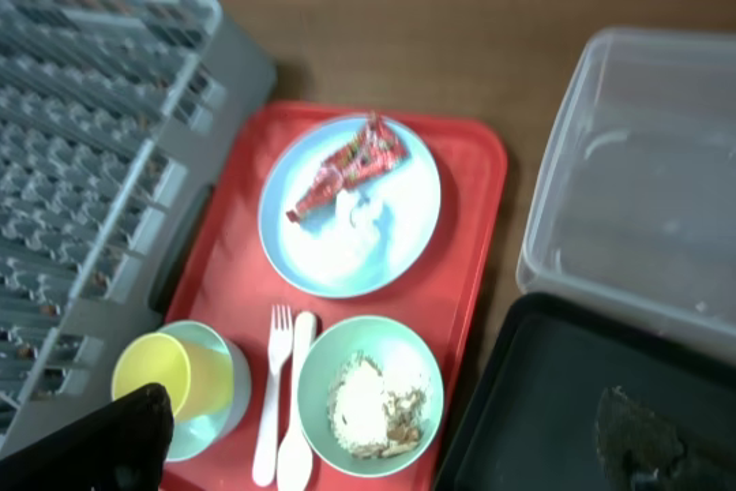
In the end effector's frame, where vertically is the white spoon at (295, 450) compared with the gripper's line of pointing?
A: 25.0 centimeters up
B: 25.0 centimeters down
B

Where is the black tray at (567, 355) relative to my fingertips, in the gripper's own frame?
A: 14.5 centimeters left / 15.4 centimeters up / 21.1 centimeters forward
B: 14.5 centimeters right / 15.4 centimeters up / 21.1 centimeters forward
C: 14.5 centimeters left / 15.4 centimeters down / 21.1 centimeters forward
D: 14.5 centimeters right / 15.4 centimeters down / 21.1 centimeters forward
D

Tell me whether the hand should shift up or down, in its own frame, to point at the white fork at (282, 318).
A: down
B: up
A

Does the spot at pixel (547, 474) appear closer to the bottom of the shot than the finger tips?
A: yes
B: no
A

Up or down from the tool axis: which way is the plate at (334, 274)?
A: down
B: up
A

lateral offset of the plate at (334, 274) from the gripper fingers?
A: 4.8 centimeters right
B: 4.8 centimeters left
B

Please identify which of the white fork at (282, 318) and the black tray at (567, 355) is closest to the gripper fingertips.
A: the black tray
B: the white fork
A

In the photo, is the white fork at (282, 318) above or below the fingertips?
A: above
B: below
A

